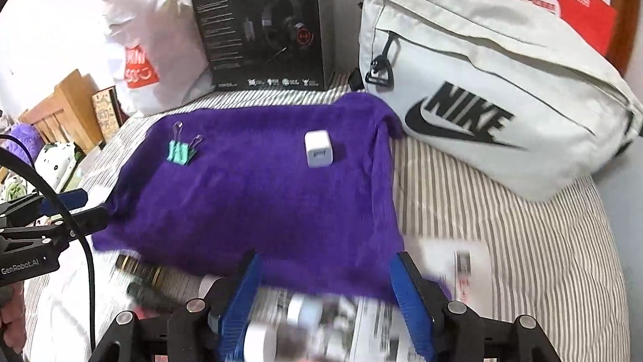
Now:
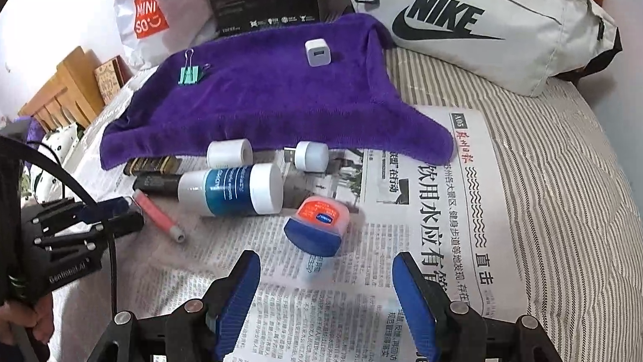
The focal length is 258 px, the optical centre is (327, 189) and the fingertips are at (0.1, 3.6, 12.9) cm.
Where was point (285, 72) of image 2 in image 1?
[280, 173]
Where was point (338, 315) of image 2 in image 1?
out of view
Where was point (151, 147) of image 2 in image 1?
[141, 253]
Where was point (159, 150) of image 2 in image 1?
[149, 258]
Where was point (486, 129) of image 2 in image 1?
[490, 271]
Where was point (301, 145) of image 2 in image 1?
[295, 302]
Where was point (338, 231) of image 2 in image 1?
out of view
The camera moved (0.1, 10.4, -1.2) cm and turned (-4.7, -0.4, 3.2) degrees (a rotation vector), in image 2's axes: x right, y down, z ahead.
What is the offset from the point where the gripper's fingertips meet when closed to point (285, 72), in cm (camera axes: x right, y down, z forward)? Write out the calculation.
Same point in image 1: (280, 173)
Lens distortion: too large to triangulate
Depth by eye ≈ 29.2 cm
Right of the camera ≈ -5.2 cm
Down from the camera ≈ -14.4 cm
From the fingertips = (right, down, depth) - fingertips = (-5.2, -14.4, 29.2) - (0.1, 3.6, 12.9) = (-5.3, -18.0, 16.3) cm
Between the fingers? no
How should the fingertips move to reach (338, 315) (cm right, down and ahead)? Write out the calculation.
Same point in image 1: out of view, so can't triangulate
Depth by eye ≈ 13.7 cm
Right of the camera ≈ 0.7 cm
Down from the camera ≈ 7.3 cm
From the fingertips = (right, down, depth) - fingertips = (0.7, 7.3, 13.7) - (0.1, 3.6, 12.9) = (0.6, 3.7, 0.8) cm
Between the fingers? no
